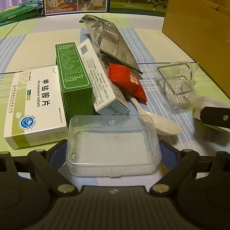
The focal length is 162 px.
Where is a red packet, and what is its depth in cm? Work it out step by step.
Position in the image: (128, 81)
Edge pixels: (109, 67), (145, 92)
Apparent span = √((145 - 109)² + (92 - 67)²) = 44 px
Real span ≈ 5.9 cm
Distance = focal length × real span / apparent span = 162 × 5.9 / 44 = 21.7 cm
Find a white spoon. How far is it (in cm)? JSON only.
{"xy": [160, 122], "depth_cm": 18.2}
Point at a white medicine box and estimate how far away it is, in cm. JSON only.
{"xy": [35, 105], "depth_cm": 17.2}
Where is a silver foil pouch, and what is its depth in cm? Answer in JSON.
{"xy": [112, 42], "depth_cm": 24.0}
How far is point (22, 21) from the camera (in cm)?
42.8
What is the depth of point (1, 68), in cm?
25.3
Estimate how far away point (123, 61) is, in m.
0.241
